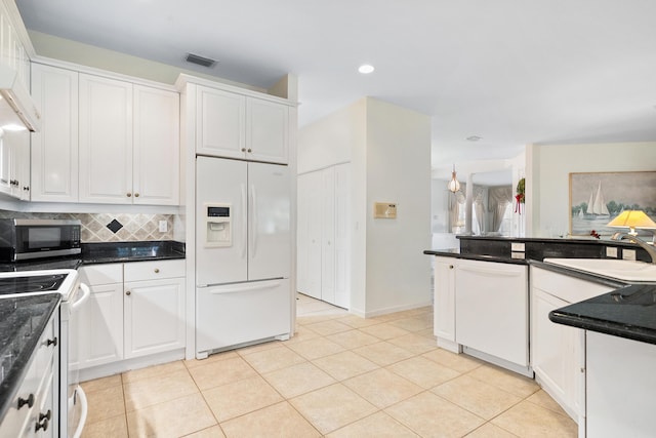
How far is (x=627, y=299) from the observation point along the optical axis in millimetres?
1215

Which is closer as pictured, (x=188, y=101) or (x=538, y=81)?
(x=188, y=101)

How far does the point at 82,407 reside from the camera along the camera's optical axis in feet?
6.13

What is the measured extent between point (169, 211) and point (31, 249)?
103 cm

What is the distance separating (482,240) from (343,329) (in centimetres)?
169

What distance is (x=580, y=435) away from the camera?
119cm

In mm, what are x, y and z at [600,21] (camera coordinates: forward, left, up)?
(2623, -2101, 1527)

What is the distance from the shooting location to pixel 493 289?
8.70ft

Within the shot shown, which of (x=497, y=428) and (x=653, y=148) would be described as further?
(x=653, y=148)

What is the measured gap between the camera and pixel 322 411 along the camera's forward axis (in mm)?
2104

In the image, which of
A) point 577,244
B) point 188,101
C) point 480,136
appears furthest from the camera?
point 480,136

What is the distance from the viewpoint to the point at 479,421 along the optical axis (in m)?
2.01

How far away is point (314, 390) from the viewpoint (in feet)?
7.76

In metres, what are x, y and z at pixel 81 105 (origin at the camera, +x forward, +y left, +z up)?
(2.69, 1.95, 0.90)

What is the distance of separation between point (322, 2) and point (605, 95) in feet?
12.6

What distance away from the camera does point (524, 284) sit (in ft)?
8.08

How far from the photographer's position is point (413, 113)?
184 inches

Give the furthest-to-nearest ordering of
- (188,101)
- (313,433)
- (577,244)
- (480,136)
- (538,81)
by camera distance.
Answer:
1. (480,136)
2. (538,81)
3. (188,101)
4. (577,244)
5. (313,433)

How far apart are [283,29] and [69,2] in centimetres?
150

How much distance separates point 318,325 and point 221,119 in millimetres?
2375

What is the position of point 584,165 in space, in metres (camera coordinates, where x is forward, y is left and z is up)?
(6.45, -4.88, 1.01)

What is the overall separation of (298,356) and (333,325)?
910mm

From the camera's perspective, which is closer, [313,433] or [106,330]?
[313,433]
